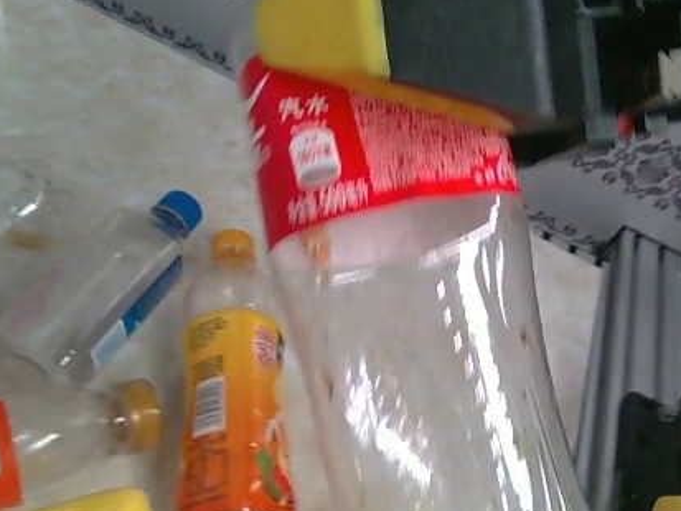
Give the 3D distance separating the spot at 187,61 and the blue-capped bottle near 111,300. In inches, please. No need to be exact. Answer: Estimated: 13 in.
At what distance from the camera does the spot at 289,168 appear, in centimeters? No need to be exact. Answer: 15 cm.
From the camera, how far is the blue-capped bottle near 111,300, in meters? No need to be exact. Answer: 0.40 m.
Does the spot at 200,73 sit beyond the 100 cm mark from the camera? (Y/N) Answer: N.
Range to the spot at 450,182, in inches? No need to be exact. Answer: Somewhere near 6 in.
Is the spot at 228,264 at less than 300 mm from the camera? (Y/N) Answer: N.
